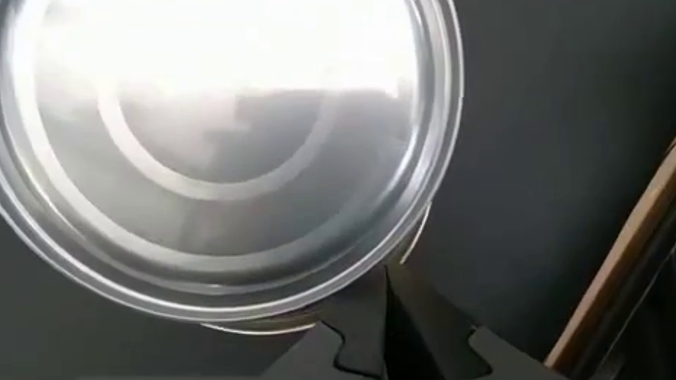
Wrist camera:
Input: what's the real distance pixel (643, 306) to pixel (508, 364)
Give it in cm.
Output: approximately 11.7 centimetres
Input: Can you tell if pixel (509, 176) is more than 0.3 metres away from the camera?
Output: no
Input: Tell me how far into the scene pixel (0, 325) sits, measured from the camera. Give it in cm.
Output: approximately 14.8 centimetres
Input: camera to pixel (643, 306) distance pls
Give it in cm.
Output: approximately 14.8 centimetres
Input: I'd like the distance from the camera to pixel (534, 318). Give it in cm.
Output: approximately 15.8 centimetres
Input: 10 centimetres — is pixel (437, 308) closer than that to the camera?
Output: yes
